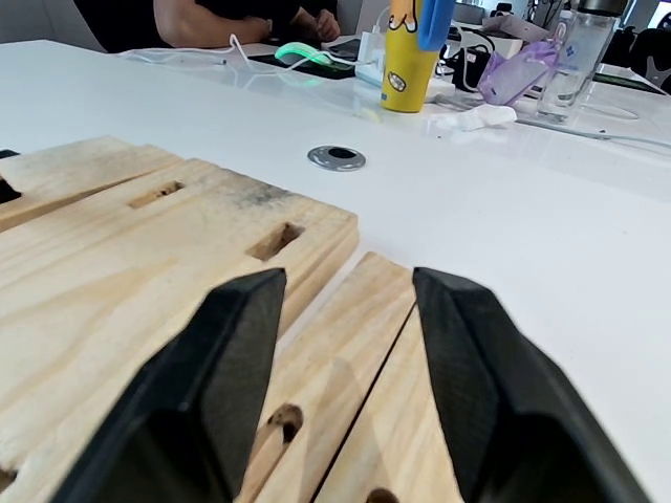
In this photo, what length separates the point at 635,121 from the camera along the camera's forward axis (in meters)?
0.633

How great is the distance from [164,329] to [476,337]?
0.355 ft

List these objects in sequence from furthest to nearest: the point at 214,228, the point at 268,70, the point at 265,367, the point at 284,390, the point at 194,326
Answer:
1. the point at 268,70
2. the point at 214,228
3. the point at 284,390
4. the point at 265,367
5. the point at 194,326

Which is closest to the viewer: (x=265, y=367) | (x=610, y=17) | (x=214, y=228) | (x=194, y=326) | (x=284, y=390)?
(x=194, y=326)

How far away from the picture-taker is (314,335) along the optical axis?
13.2 cm

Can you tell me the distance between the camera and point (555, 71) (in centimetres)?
50.4

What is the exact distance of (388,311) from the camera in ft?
0.482

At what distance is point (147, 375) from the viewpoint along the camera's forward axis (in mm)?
58

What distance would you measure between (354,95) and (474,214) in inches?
15.85

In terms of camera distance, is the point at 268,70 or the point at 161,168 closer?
the point at 161,168

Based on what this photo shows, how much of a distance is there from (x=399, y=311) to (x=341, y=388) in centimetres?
4.8

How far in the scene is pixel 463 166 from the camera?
0.349m

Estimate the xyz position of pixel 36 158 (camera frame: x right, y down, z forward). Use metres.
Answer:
(-0.200, -0.071, 0.208)

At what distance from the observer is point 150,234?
6.29 inches

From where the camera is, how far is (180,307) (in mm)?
127

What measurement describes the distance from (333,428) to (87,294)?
0.109m

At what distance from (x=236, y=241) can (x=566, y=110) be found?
618 millimetres

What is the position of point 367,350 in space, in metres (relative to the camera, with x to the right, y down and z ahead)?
(0.011, 0.034, 0.129)

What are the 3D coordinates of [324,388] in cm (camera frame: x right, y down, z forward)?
(-0.6, 4.4, 11.5)

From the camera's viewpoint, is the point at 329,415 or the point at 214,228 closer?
the point at 329,415

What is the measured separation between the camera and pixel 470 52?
66.3cm

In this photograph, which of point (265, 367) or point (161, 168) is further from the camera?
point (161, 168)

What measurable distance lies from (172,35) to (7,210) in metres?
0.794
